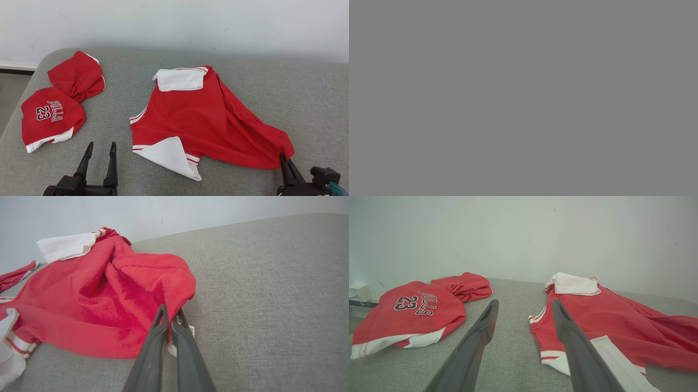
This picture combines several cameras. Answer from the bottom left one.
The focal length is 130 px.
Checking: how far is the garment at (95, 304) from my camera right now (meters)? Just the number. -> 0.168
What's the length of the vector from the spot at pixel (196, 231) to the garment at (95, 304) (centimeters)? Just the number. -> 27.7
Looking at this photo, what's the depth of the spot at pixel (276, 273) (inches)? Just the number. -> 6.4
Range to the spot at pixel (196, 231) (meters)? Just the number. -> 0.319
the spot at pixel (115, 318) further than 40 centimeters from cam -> no
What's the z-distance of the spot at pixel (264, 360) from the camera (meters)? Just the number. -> 0.105
